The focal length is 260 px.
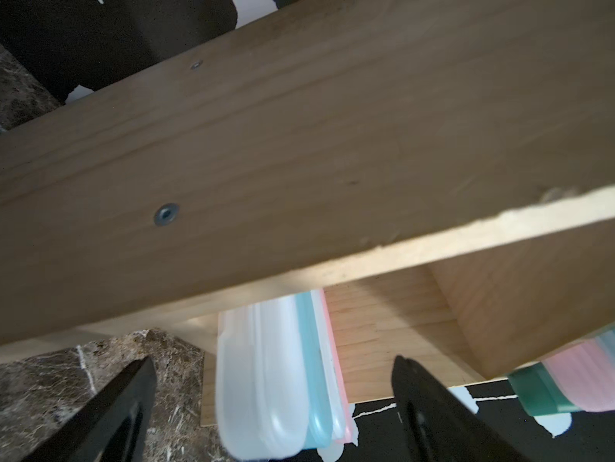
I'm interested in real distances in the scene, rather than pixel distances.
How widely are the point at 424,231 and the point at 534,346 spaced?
27.3cm

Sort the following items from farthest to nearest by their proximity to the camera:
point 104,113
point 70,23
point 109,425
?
point 70,23 > point 104,113 > point 109,425

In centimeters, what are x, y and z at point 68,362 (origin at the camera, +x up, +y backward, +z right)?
(-11.8, -22.6, -23.0)

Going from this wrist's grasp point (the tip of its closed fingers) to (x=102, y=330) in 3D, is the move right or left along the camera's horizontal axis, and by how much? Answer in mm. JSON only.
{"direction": "left", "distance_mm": 54}

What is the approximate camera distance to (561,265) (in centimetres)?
20.1

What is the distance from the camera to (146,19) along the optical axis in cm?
26.1

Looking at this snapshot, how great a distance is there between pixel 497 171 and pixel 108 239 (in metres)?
0.127

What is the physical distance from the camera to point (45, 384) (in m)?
0.204

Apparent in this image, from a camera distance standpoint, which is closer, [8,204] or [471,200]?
[471,200]

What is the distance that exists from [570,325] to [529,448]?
2.132ft

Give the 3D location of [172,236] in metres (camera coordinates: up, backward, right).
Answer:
(-0.002, -0.085, -0.047)

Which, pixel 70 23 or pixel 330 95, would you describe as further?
pixel 70 23

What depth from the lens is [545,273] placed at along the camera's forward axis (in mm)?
218

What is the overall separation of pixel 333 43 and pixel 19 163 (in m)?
0.219

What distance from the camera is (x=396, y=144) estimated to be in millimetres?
85

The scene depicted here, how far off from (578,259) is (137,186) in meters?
0.263

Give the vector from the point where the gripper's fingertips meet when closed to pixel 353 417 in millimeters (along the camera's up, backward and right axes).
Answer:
(-420, -628, 129)

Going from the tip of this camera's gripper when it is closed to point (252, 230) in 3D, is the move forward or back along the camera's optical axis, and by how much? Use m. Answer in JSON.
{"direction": "back", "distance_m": 0.017}

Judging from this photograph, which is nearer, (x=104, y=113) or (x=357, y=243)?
(x=357, y=243)

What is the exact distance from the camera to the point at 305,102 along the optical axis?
0.365 ft

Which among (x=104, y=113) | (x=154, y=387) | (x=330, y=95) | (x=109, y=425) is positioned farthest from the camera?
(x=104, y=113)

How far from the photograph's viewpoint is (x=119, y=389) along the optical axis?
0.070 metres

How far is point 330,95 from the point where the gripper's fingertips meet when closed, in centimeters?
10.5

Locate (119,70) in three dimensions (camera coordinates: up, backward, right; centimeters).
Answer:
(18.5, -28.8, -23.1)

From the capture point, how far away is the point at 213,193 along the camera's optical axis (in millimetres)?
92

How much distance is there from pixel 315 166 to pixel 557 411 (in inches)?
14.01

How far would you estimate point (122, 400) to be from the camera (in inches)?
2.66
